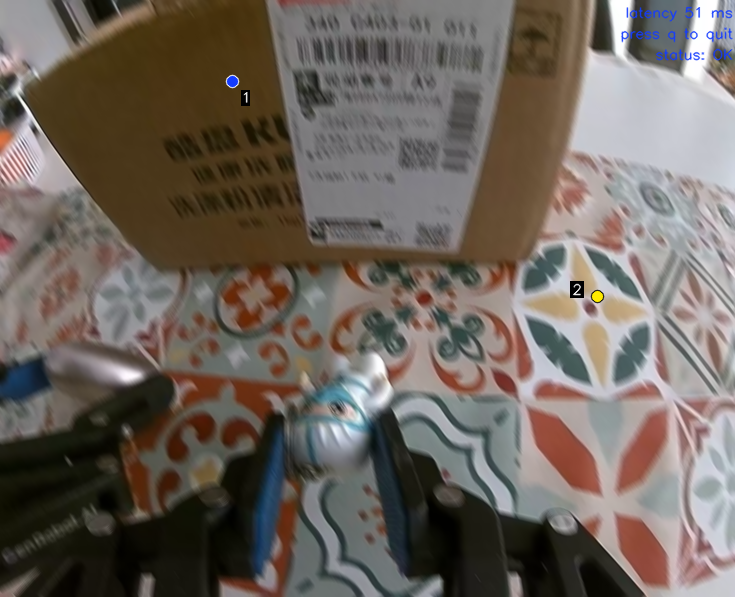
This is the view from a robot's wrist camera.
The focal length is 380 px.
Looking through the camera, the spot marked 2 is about 18.4 cm away.
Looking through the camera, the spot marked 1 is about 11.3 cm away.
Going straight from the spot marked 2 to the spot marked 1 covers 20.1 cm.
